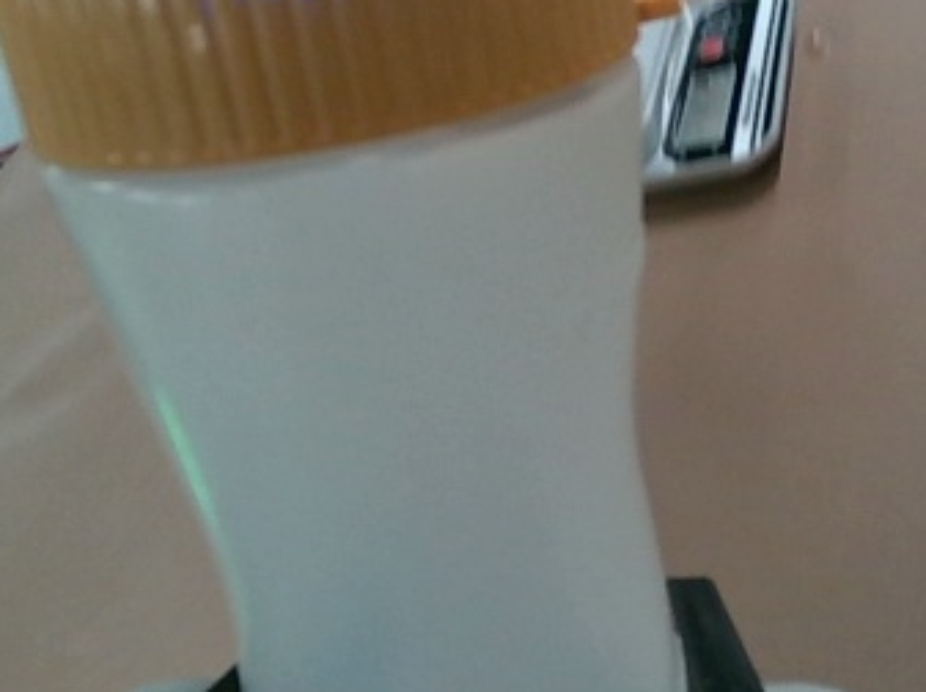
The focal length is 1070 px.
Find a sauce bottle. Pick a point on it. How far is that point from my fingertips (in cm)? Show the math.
Where the fingertips would meet: at (524, 630), depth ≈ 16.4 cm
Sauce bottle: at (397, 407), depth ≈ 8.5 cm
Forward = object depth - fingertip depth = 8.5 - 16.4 = -7.9 cm
Right of the fingertips ≈ -0.5 cm
Down from the fingertips ≈ -4.7 cm
Straight-line distance = √(forward² + right² + down²) = √((-7.9)² + (-0.5)² + (-4.7)²) = 9.2 cm
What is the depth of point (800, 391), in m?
0.356
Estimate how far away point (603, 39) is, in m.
0.086
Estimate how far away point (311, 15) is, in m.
0.071
